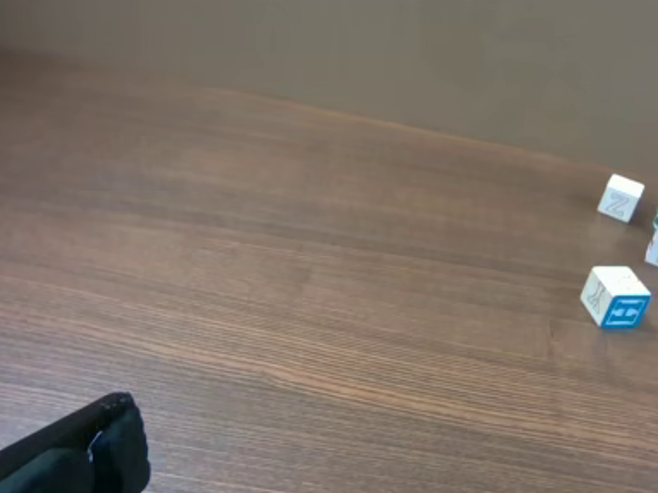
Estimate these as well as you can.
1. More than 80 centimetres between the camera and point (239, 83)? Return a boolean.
false
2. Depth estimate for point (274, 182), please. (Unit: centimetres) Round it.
47 centimetres
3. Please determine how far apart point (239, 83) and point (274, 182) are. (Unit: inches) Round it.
8 inches
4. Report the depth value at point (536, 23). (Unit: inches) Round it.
20 inches
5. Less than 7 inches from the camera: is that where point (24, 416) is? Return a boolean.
false
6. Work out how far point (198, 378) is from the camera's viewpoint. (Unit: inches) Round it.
12 inches
